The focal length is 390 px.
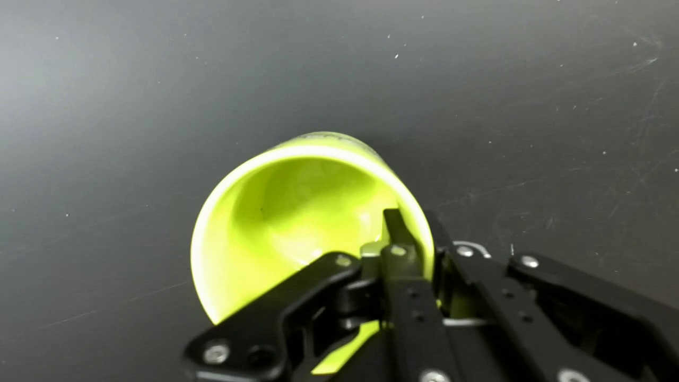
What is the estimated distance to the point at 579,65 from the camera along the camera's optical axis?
25.9 cm

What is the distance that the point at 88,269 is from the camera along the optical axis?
0.861 feet

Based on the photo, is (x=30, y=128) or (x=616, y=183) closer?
(x=30, y=128)

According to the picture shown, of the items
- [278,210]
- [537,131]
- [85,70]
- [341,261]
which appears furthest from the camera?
[537,131]

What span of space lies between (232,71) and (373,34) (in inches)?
3.60

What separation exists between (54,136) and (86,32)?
0.220ft

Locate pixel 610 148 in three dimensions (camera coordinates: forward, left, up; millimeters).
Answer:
(273, -188, 31)

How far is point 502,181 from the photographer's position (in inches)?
10.70

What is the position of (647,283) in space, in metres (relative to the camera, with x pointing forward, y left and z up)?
(0.298, -0.234, -0.069)

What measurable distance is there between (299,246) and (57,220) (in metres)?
0.166

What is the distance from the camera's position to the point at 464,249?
13.0 centimetres

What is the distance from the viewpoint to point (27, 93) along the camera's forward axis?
0.776 ft

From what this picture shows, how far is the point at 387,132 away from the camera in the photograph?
0.848 ft

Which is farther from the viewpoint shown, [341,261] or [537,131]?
[537,131]

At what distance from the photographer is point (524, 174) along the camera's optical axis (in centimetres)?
27.2

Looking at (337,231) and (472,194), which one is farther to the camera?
(472,194)

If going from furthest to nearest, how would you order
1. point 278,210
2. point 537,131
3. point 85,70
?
point 537,131
point 85,70
point 278,210

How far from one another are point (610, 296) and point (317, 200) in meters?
0.148

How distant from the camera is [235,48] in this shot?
0.240m

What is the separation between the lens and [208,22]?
236 mm

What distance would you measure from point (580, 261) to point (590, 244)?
0.046ft

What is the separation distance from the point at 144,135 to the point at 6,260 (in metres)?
0.126

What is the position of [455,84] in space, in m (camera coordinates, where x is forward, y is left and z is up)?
(0.255, -0.074, 0.071)
